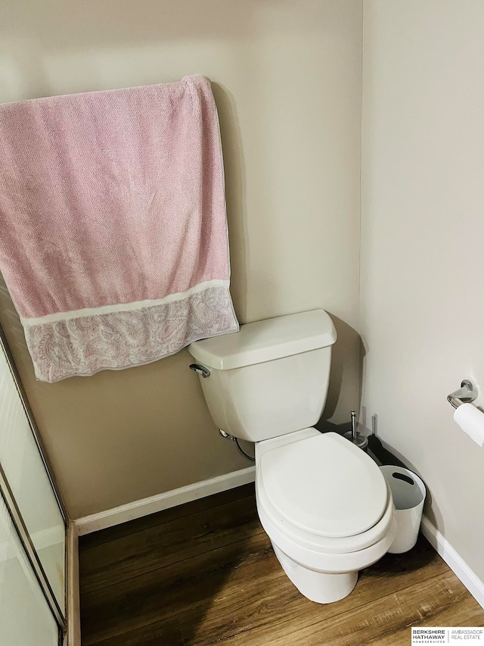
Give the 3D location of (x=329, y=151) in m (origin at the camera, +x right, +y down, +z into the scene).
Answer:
(0.29, -0.57, 1.64)

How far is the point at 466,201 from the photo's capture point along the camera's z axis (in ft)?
4.10

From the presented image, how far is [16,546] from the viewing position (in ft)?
3.72

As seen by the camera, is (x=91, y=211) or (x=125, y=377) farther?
(x=125, y=377)

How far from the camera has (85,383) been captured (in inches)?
65.3

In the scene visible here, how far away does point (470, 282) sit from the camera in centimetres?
129

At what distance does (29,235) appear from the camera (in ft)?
4.51

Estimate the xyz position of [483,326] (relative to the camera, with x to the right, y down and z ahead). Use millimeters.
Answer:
(623, 10, 1276)

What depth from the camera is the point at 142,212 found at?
1.46 meters

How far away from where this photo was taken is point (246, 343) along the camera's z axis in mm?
1637

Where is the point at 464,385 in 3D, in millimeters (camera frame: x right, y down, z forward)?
(619, 172, 1374)

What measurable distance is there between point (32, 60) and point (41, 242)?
0.47 meters

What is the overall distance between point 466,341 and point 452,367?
0.11m

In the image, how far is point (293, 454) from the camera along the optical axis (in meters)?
1.60

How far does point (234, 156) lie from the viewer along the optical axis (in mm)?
1555

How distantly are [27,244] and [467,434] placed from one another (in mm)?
1317

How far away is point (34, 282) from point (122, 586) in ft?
3.53

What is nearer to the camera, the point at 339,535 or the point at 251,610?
the point at 339,535

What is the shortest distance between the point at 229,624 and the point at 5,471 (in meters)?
0.86

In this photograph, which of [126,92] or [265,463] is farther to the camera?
[265,463]

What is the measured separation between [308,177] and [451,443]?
955 mm
